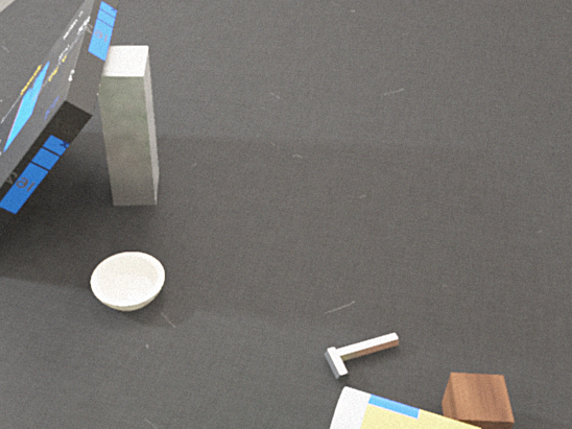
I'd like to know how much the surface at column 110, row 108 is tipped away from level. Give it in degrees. 90 deg
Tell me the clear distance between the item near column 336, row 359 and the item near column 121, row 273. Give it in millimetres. 125 mm
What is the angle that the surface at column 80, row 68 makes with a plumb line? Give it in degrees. 54 deg
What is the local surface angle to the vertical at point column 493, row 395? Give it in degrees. 90 deg
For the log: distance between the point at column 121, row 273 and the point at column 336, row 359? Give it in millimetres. 173 mm
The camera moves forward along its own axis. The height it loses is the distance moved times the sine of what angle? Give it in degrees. 42 deg
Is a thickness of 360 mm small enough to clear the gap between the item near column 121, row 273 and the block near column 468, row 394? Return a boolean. False
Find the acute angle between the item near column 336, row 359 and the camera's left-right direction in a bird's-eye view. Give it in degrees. 20 deg
